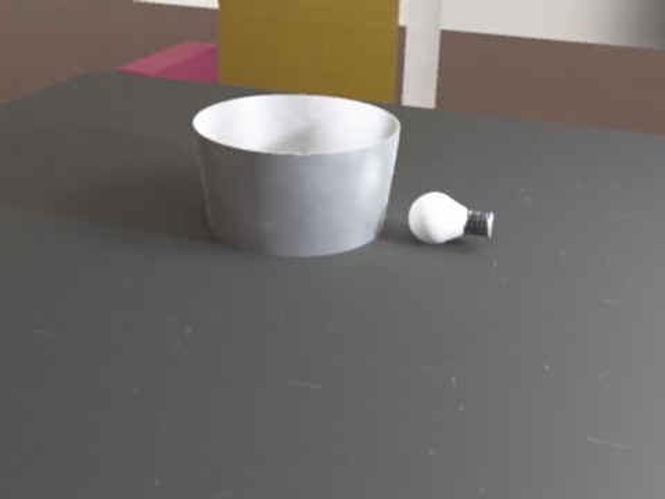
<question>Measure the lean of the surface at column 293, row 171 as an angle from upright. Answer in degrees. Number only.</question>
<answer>6</answer>
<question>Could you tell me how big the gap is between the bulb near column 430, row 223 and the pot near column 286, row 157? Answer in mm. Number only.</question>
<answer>27</answer>
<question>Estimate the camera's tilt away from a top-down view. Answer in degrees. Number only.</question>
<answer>65</answer>
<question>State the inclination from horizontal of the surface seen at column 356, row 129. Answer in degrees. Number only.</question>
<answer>84</answer>
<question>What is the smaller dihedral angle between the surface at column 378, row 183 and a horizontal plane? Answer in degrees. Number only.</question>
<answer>83</answer>
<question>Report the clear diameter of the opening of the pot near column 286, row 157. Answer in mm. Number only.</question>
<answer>201</answer>
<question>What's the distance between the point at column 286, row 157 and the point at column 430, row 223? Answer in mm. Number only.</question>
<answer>160</answer>
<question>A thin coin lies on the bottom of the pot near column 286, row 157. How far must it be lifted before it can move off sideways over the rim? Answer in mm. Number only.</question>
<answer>100</answer>
